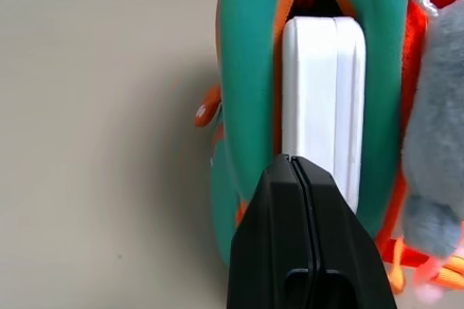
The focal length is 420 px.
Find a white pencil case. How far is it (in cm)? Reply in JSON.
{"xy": [322, 93], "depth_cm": 15.8}
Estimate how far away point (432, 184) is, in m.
0.151
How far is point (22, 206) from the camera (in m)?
0.312
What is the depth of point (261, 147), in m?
0.176
